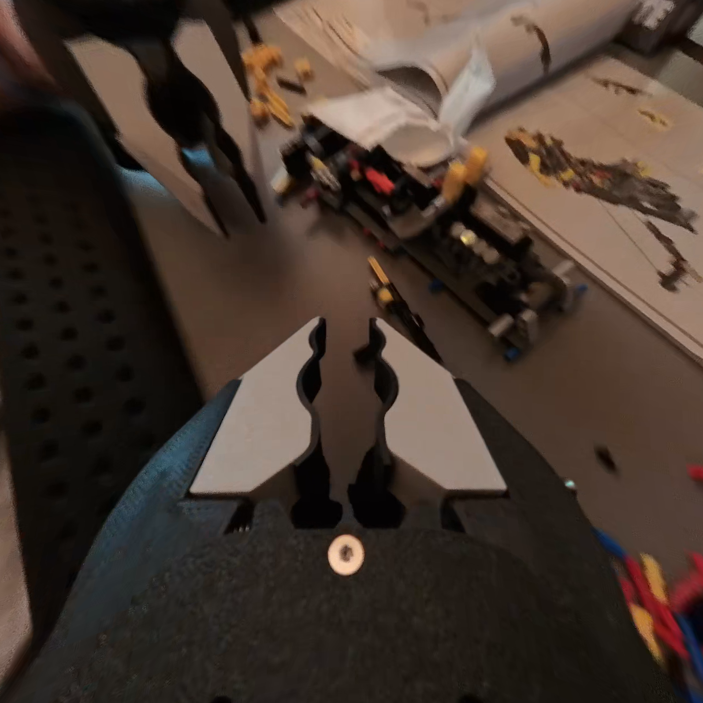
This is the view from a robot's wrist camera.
**Question:** Quick one: depth of the surface at (400, 486)?
**Answer:** ~7.1 cm

**Question:** How far are the surface at (206, 104) and the surface at (400, 486) from each other?
**Answer:** ~22.0 cm

**Question:** camera to the surface at (372, 479) distance pls
**Answer:** ~16.3 cm

